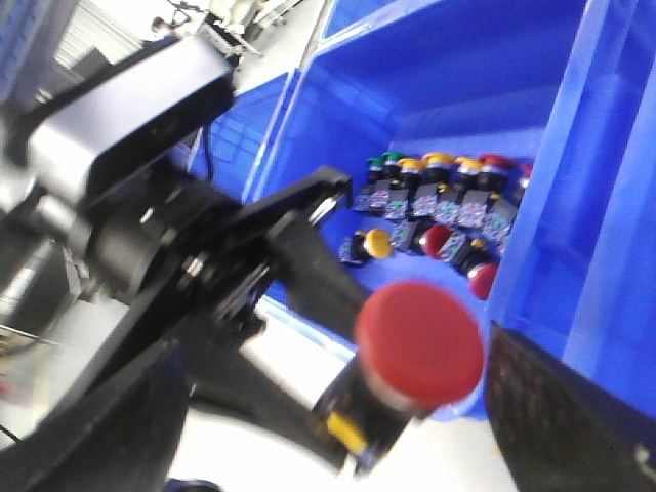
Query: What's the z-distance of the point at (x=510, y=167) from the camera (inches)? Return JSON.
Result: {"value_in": 19.7}
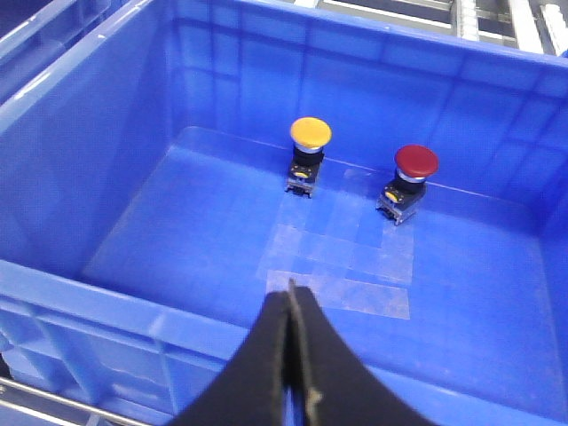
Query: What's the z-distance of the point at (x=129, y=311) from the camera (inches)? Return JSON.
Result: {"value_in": 7.3}
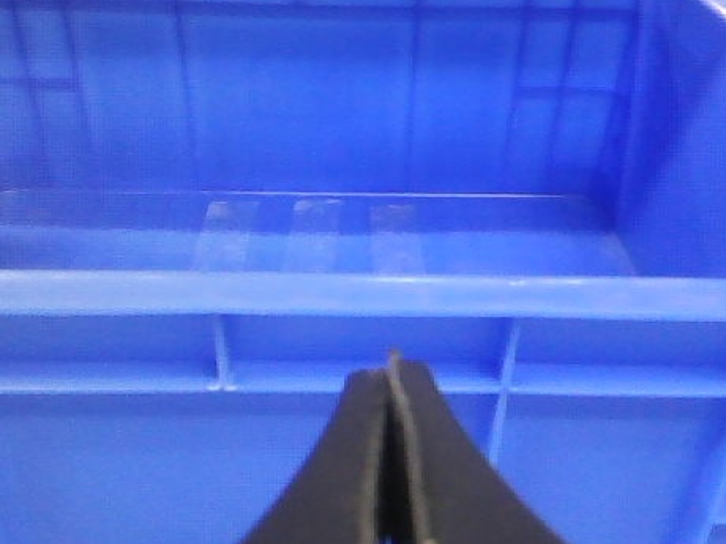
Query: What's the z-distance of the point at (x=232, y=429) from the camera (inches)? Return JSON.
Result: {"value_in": 8.2}
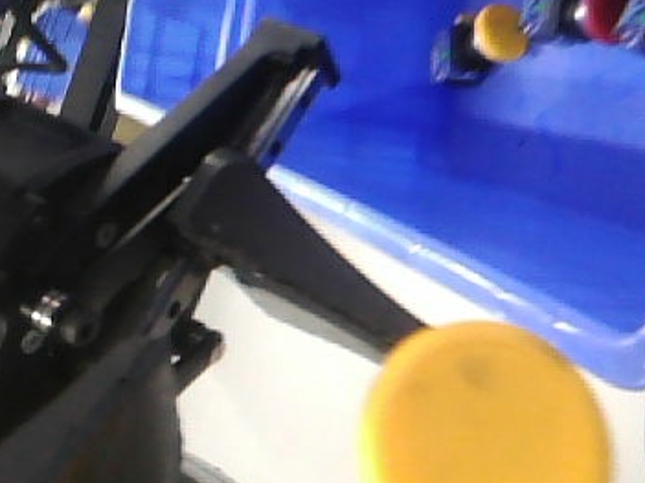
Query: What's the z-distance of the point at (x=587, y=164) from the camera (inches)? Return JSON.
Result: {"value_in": 19.1}
